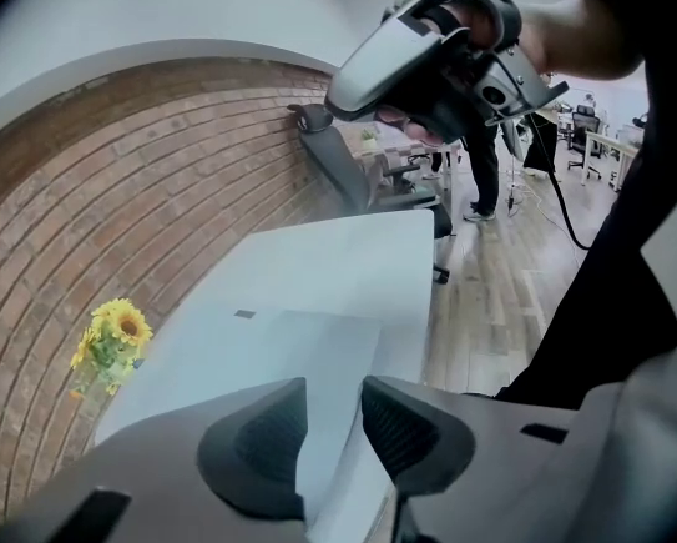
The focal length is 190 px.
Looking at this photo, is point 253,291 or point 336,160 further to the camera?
point 336,160

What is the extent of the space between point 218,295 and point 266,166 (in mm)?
592

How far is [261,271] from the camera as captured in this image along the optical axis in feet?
1.368

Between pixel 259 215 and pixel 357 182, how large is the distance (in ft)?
1.691

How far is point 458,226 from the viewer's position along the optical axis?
1467 millimetres

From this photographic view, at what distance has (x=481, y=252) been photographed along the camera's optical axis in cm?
117.4

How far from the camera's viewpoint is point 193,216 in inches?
18.93

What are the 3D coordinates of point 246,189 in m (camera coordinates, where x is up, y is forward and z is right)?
(0.316, 0.644, -0.346)

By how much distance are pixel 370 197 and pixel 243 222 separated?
0.659m

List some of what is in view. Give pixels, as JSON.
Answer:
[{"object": "folder", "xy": [301, 341]}]

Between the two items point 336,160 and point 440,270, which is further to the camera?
point 440,270

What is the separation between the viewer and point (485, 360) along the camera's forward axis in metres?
0.677

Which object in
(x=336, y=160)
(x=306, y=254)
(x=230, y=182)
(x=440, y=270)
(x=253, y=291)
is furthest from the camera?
(x=440, y=270)

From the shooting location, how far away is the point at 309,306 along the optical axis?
0.281 metres

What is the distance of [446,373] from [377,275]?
0.743 metres

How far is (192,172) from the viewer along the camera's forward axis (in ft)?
1.517

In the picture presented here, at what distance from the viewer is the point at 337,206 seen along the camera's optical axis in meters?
1.250

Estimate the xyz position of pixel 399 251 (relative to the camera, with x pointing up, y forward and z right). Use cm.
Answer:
(3.4, 31.0, 10.3)
